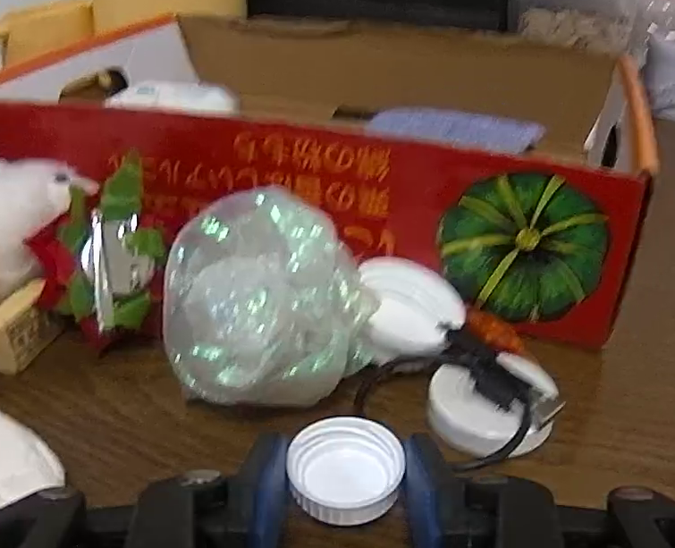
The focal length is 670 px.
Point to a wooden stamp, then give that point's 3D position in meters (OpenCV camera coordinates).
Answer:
[21,333], at (-0.112, 0.021, 0.216)

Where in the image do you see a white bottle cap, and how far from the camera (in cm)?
[347, 470], 12.6 cm

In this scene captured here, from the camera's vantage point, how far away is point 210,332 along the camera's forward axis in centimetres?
18.0

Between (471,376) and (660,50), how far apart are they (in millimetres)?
450

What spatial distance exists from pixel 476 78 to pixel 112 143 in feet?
0.834

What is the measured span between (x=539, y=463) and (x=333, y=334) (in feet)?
0.240

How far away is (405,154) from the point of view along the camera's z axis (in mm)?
219

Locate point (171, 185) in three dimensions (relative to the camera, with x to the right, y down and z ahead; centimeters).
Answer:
(-6.7, -3.6, 26.1)

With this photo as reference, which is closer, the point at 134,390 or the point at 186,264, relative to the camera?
the point at 186,264

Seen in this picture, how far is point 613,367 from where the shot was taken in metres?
0.226

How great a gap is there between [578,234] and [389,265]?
0.067 meters

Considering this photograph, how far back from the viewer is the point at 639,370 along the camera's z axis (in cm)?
22.5

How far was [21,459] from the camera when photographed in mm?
157

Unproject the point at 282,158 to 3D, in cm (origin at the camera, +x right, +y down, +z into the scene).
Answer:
(-2.0, -4.1, 23.7)

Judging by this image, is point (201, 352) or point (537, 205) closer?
point (201, 352)

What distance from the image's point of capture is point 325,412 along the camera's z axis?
0.205 metres

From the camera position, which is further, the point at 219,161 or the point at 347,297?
the point at 219,161

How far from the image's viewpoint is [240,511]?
9.6 cm

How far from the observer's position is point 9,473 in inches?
6.02

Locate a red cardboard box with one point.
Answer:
(309, 184)

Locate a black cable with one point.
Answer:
(488, 381)
